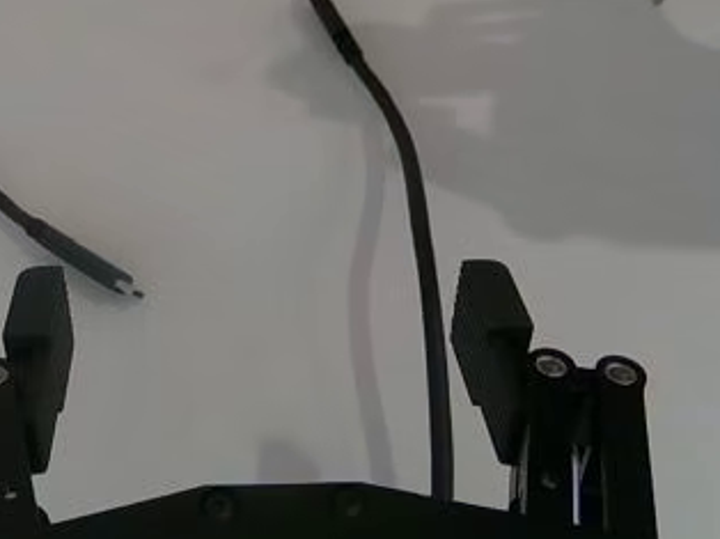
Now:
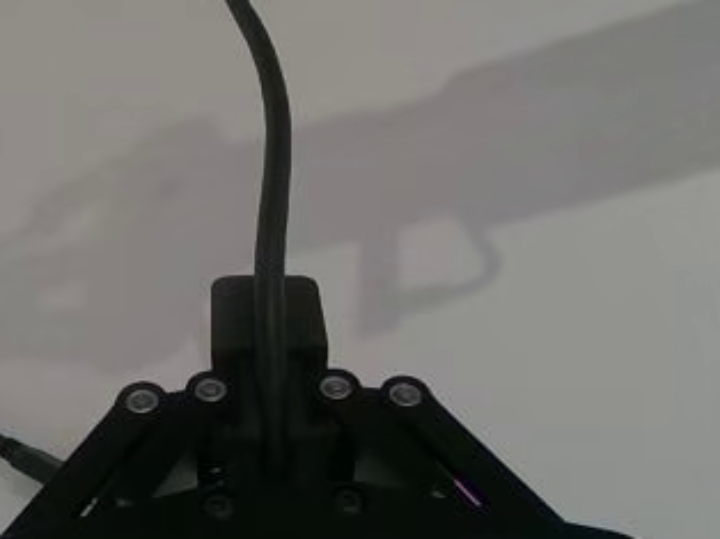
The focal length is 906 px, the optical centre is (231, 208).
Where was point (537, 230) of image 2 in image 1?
[601, 249]
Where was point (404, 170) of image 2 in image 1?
[489, 137]
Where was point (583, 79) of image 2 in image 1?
[695, 101]
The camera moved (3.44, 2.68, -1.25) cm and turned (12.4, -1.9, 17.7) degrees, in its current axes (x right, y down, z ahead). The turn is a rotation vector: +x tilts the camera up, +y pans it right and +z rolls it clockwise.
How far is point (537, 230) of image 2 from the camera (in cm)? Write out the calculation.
Same point in image 1: (601, 249)
Lens distortion: small
With the camera's turn undone = (601, 249) rotated by (-12.4, 1.9, -17.7) degrees = (669, 324)
Shift in x = 669 - 537 = 132 px
Pixels from centre = 669 - 231 = 438 px
Depth = (focal length * move right - pixels from centre * move ahead) / shift = (906 * 3.44 - 438 * (-1.25)) / 132 = (3116.64 - (-547.5)) / 132 = 3664.14 / 132 = 27.8 cm
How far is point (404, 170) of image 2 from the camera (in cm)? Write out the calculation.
Same point in image 1: (489, 137)
Lens distortion: small
With the camera's turn undone = (489, 137) rotated by (-12.4, 1.9, -17.7) degrees = (517, 250)
Shift in x = 517 - 404 = 113 px
Pixels from centre = 517 - 231 = 286 px
Depth = (focal length * move right - pixels from centre * move ahead) / shift = (906 * 3.44 - 286 * (-1.25)) / 113 = (3116.64 - (-357.5)) / 113 = 3474.14 / 113 = 30.7 cm
